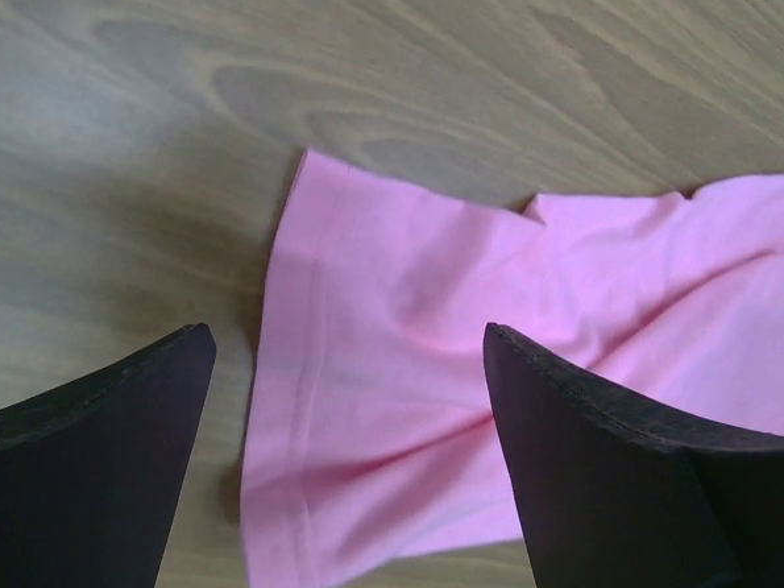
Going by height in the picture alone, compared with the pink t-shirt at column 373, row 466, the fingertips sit higher.
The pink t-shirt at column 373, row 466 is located 3.5 in from the end effector's fingertips.
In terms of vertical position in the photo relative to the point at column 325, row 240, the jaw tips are further down.
